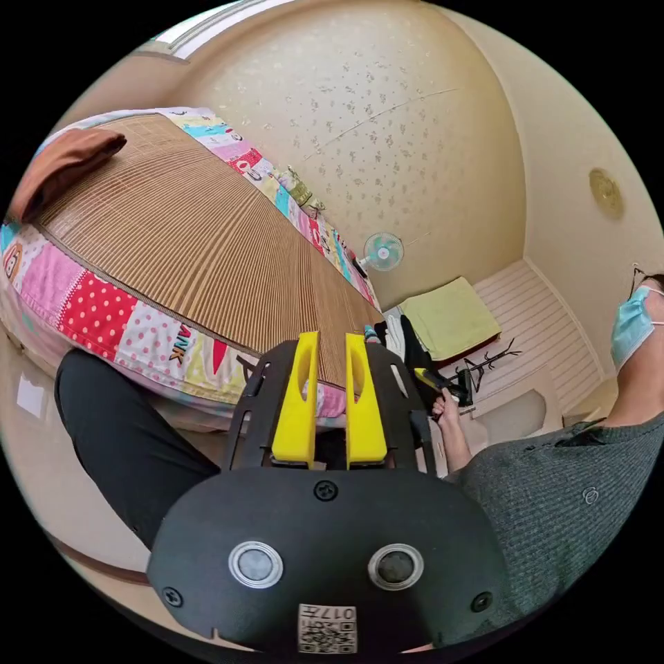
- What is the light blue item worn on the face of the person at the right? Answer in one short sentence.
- It is a face mask.
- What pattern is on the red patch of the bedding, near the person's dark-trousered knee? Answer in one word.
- Dots
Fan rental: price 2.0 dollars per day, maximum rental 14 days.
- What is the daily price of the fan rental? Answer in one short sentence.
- The fan rental costs 2.0 dollars per day.
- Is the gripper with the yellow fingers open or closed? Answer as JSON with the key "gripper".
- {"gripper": "open"}
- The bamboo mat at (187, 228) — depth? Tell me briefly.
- 1.2ft.
